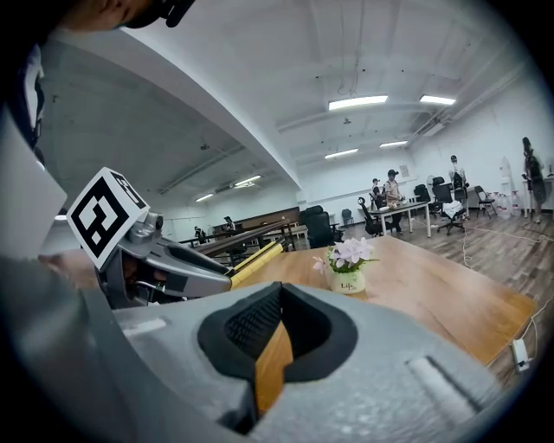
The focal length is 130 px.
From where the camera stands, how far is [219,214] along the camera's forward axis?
601.9cm

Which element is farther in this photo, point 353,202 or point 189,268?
point 353,202

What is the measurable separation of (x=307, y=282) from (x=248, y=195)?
5.757m

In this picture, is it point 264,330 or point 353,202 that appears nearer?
point 264,330

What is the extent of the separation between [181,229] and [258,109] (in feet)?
19.169

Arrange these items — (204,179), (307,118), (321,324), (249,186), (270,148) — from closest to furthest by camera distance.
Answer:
(321,324), (270,148), (307,118), (204,179), (249,186)

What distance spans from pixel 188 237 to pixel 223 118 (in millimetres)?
5989

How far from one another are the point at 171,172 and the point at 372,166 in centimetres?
797.5

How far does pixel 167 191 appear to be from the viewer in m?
4.860

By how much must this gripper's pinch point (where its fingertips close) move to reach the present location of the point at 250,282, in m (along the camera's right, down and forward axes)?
(-0.144, 0.284, 0.533)

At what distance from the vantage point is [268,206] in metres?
5.768

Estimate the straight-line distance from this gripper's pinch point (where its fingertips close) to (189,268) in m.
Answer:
0.089

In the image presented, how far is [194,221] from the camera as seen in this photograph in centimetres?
571.6

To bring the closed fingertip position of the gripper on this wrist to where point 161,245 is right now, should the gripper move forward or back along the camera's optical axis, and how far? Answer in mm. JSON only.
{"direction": "forward", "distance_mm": 23}

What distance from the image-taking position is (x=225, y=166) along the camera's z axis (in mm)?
4347

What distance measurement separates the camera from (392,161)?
14.484ft

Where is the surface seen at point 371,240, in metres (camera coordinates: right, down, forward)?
(0.694, 0.161, 0.854)

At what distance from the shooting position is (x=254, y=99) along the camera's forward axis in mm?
2013

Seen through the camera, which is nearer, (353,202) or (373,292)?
(373,292)

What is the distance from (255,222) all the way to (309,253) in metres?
5.045

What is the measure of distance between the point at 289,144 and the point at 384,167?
4284 millimetres

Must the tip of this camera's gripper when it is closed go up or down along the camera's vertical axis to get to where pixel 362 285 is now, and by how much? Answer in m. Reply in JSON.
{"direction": "down", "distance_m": 0.170}

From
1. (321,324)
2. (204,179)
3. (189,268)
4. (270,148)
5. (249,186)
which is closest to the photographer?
(321,324)

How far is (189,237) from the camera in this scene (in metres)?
5.409

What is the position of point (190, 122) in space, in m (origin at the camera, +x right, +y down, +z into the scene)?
(-1.887, -2.059, 2.095)

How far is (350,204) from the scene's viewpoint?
16.962ft

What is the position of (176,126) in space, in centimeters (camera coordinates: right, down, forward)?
(-223.2, -199.4, 203.5)
